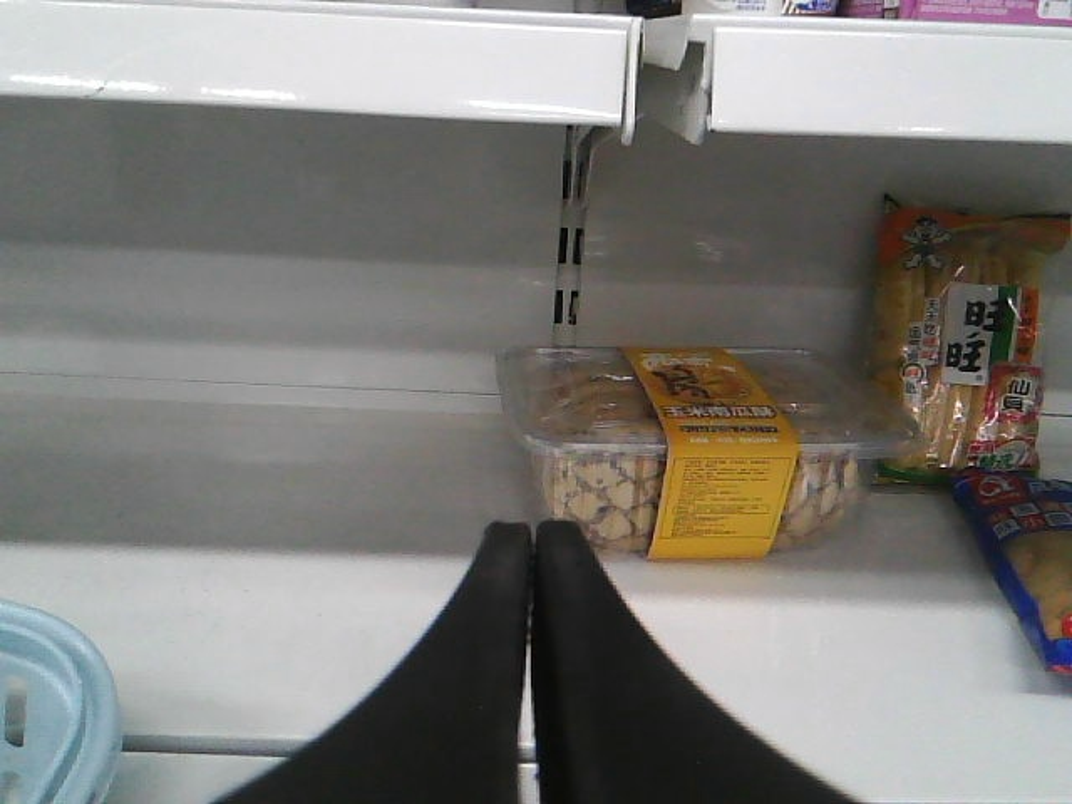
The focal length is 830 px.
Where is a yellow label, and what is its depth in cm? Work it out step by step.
Pixel: (731, 443)
Edge pixels: (667, 456), (796, 440)
Apparent size = sqrt((796 - 667)^2 + (456 - 440)^2) = 130 px
True size: about 7.2 cm
Distance from the camera = focal length * true size / apparent size = 830 * 7.2 / 130 = 46.0 cm
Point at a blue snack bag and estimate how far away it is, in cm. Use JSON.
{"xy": [1017, 511], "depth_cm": 51.0}
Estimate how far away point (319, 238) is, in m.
0.632
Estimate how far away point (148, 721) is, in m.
0.373
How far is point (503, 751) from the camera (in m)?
0.065
